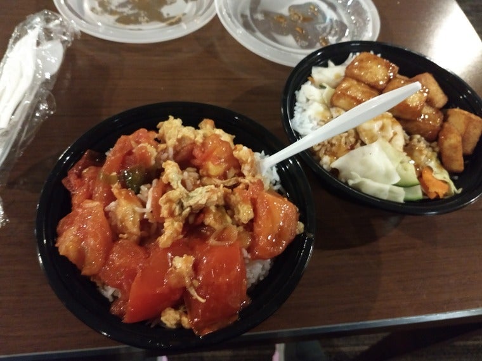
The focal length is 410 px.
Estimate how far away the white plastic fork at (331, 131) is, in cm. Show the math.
Opposite edges: (260, 164), (420, 84)
Actual span ≈ 13.0 cm
Span in pixels = √((420 − 260)² + (164 − 84)²) = 179 px
Depth = focal length × actual span ÷ span in pixels = 410 × 13.0 ÷ 179 = 29.8 cm
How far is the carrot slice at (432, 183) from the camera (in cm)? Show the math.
Opposite edges: (420, 172), (447, 195)
Actual span ≈ 3.1 cm
Span in pixels = √((447 − 420)² + (195 − 172)²) = 35 px
Depth = focal length × actual span ÷ span in pixels = 410 × 3.1 ÷ 35 = 36.3 cm
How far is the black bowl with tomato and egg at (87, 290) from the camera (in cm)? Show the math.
Opposite edges: (35, 226), (314, 226)
Actual span ≈ 19.3 cm
Span in pixels = 314 − 35 = 279 px
Depth = focal length × actual span ÷ span in pixels = 410 × 19.3 ÷ 279 = 28.4 cm
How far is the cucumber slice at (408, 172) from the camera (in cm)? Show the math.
Opposite edges: (407, 161), (407, 187)
Actual span ≈ 2.3 cm
Span in pixels = 187 − 161 = 26 px
Depth = focal length × actual span ÷ span in pixels = 410 × 2.3 ÷ 26 = 36.3 cm
